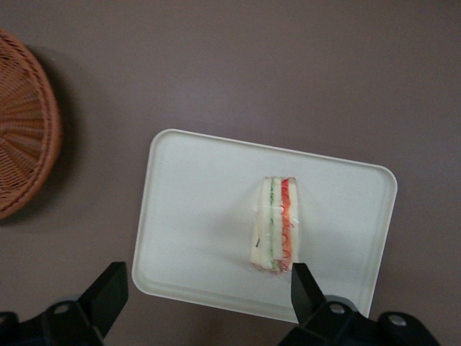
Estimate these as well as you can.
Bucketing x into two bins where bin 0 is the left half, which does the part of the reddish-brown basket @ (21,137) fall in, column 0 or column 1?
Column 0.
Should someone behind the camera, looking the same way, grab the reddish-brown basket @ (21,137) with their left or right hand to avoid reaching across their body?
Left.
